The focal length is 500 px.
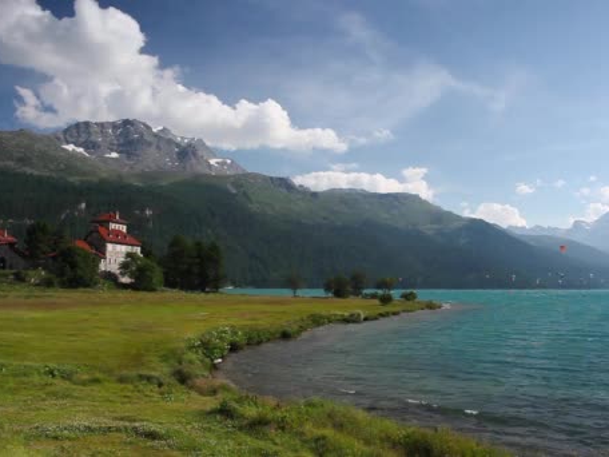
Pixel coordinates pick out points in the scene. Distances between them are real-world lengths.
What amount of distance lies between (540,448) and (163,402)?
2105cm

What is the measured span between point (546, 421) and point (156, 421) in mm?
24308

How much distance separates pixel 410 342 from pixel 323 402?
4467cm

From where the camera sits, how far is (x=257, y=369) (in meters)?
48.4

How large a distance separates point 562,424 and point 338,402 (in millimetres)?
14213

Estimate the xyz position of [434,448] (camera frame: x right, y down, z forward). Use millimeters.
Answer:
(5709, 9647, 21821)

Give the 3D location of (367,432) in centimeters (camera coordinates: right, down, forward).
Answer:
(312, 1001, 2447)

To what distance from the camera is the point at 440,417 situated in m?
32.1

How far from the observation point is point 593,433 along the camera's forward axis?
29.6 metres

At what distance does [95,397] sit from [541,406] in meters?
29.9

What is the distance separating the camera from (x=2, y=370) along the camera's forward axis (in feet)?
110

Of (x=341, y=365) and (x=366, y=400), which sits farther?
(x=341, y=365)

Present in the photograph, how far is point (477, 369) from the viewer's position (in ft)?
165

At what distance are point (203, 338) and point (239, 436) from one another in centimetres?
3818

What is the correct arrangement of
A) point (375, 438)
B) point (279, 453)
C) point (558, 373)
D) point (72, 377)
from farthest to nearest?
point (558, 373), point (72, 377), point (375, 438), point (279, 453)

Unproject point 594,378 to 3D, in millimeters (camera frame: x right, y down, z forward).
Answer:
(27069, 14048, 46175)

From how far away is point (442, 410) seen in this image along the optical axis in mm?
33807

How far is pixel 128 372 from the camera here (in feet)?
122

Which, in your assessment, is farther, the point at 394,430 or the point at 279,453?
the point at 394,430

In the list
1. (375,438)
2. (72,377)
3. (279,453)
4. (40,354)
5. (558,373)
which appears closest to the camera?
(279,453)

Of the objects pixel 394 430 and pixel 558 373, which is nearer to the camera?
pixel 394 430

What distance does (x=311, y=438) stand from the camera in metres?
22.0

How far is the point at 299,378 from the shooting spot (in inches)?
1722
